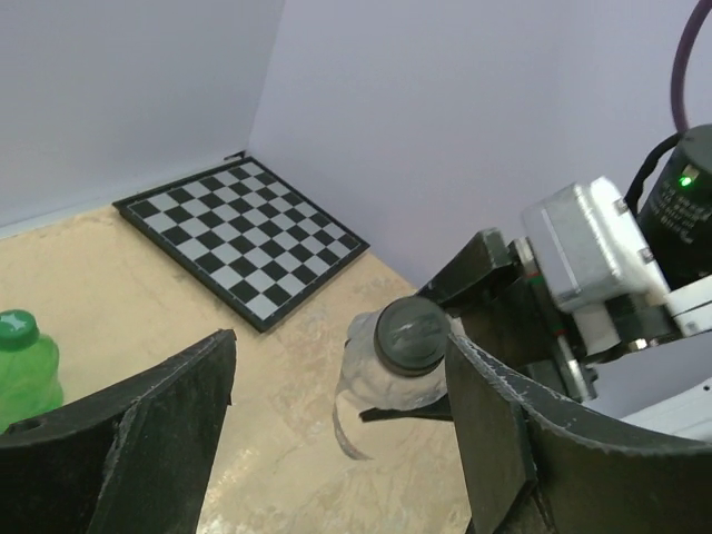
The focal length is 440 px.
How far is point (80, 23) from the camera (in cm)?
52.1
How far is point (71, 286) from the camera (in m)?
0.559
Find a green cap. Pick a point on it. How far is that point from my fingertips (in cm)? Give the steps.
Where the fingertips would meet: at (339, 342), depth ≈ 14.8 cm
Green cap: at (13, 324), depth ≈ 34.3 cm
Forward = object depth - fingertip depth = 34.3 - 14.8 = 19.5 cm
Right of the fingertips ≈ -27.1 cm
Down from the fingertips ≈ 1.9 cm
Distance = sqrt(forward^2 + right^2 + down^2) = sqrt(19.5^2 + (-27.1)^2 + 1.9^2) = 33.4 cm
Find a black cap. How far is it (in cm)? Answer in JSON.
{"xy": [412, 334], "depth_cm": 16.7}
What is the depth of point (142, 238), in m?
0.661
